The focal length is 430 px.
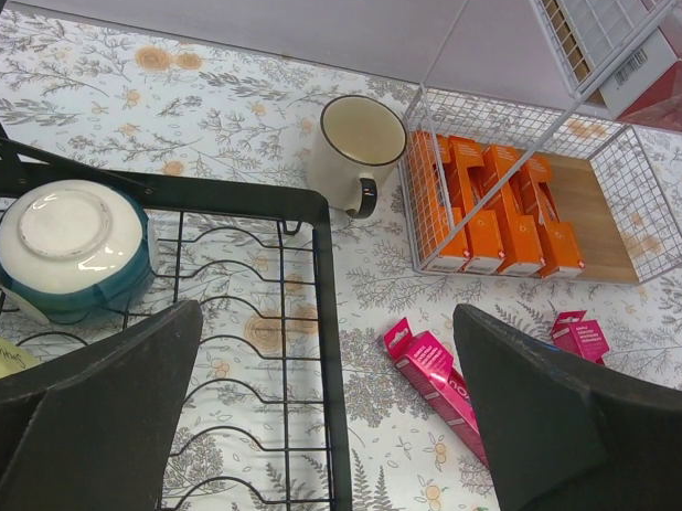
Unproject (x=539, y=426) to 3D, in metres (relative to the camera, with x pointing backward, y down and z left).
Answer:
(-0.091, 0.036, -0.042)

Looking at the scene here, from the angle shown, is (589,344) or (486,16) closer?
(589,344)

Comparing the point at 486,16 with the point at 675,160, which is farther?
the point at 675,160

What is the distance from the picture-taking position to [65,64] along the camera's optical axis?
0.467 metres

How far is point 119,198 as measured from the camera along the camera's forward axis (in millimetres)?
326

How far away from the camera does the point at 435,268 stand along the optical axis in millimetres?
451

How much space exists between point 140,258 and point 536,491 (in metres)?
0.301

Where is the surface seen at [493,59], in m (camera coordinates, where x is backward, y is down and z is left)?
(-0.609, -0.274, -0.213)

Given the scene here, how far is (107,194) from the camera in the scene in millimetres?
320

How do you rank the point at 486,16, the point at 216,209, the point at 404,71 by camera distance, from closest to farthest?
1. the point at 216,209
2. the point at 486,16
3. the point at 404,71

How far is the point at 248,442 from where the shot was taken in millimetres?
342

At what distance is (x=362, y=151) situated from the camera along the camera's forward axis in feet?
1.421

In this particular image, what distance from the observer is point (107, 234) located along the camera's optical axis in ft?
0.993

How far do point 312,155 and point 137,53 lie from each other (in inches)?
10.25

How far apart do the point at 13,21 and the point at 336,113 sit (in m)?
0.385

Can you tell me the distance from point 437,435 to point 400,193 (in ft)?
0.867

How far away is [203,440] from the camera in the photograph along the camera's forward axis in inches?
13.16

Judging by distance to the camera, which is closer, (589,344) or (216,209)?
(216,209)

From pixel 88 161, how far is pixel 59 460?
0.422 m

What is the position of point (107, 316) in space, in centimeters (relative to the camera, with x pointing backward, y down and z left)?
(-32.5, 4.7, 17.9)

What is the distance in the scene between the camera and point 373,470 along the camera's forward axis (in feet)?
1.178

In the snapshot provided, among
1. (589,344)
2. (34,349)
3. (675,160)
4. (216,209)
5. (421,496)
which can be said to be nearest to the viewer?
(34,349)

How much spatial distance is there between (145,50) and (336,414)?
1.533 feet
